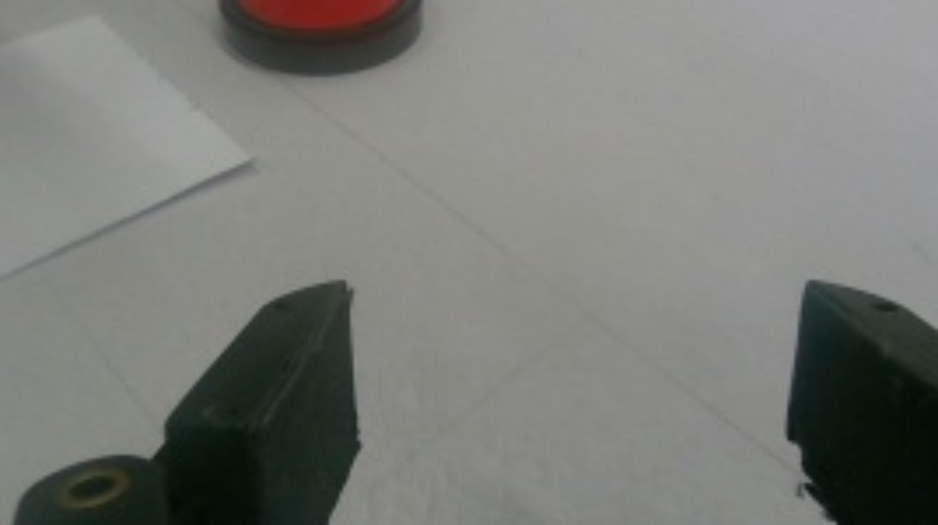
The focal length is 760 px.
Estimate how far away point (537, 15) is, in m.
0.282
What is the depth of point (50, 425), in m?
0.158
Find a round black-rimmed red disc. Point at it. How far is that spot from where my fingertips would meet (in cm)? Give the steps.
Where the fingertips would meet: pixel (566, 337), depth ~ 11.2 cm
Round black-rimmed red disc: pixel (320, 1), depth ~ 25.7 cm
Ahead = object depth - fingertip depth = 25.7 - 11.2 = 14.5 cm
Right of the fingertips ~ -7.2 cm
Down from the fingertips ~ -10.5 cm
Total distance = sqrt(ahead**2 + right**2 + down**2) = sqrt(14.5**2 + (-7.2)**2 + (-10.5)**2) = 19.3 cm
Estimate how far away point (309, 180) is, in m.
0.214
